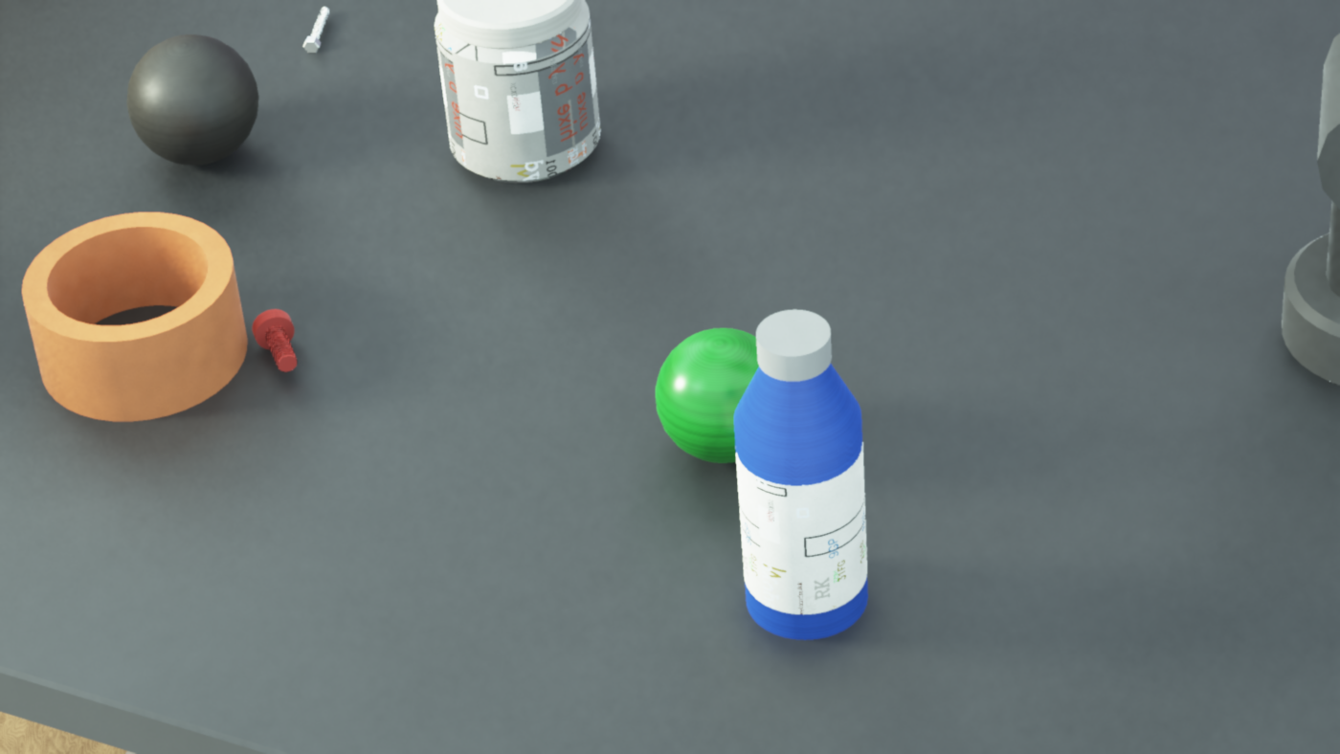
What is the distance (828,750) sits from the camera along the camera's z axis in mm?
1352

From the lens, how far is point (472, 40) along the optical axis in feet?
5.305

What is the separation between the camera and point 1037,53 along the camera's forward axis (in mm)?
1730

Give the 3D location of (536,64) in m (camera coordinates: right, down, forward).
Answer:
(-0.065, -0.153, 1.620)

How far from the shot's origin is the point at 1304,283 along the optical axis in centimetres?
151.1

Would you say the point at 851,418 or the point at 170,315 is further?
the point at 170,315

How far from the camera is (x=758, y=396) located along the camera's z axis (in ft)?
4.396

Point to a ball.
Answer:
(706, 391)

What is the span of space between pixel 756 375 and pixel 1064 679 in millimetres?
183

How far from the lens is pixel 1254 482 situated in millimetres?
1461

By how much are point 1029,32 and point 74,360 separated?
54.3cm

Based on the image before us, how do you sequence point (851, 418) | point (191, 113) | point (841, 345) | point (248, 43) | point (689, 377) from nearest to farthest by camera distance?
point (851, 418)
point (689, 377)
point (841, 345)
point (191, 113)
point (248, 43)

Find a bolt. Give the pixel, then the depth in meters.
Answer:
[276, 337], 1.563 meters

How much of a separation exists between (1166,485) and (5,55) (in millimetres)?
702

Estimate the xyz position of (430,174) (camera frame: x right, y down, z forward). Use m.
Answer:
(-0.122, -0.103, 1.681)

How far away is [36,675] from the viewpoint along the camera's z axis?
1416 mm

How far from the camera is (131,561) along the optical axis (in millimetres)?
1468

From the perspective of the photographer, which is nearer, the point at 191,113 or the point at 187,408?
the point at 187,408

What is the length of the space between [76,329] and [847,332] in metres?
0.360
